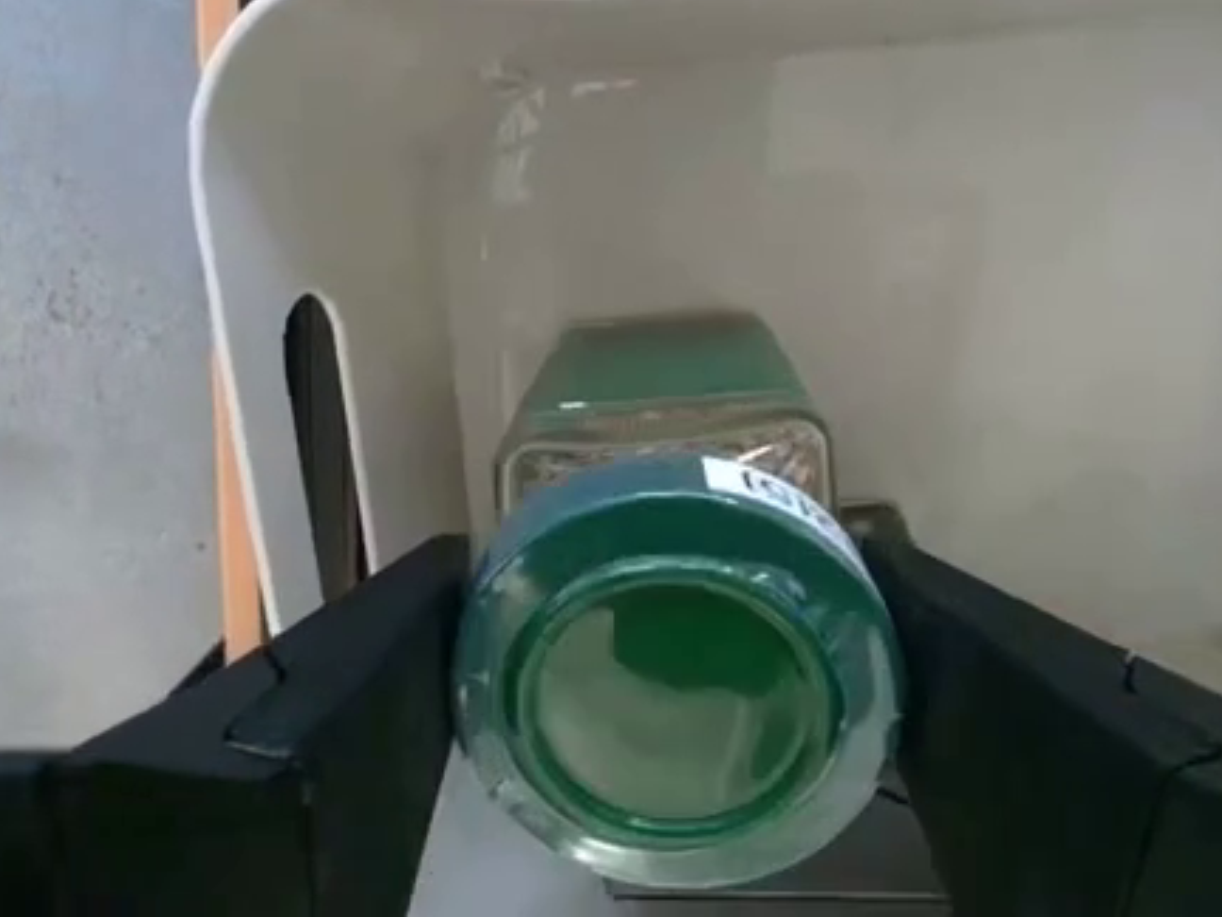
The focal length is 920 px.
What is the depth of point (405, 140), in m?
0.162
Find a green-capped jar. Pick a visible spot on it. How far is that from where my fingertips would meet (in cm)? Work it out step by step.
Where the fingertips would meet: at (661, 576), depth ≈ 11.0 cm
Green-capped jar: at (677, 663), depth ≈ 8.6 cm
Forward = object depth - fingertip depth = 8.6 - 11.0 = -2.4 cm
Right of the fingertips ≈ -0.1 cm
Down from the fingertips ≈ 0.4 cm
Total distance = √(forward² + right² + down²) = √((-2.4)² + (-0.1)² + 0.4²) = 2.4 cm
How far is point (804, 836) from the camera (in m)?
0.089
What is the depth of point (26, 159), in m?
1.072
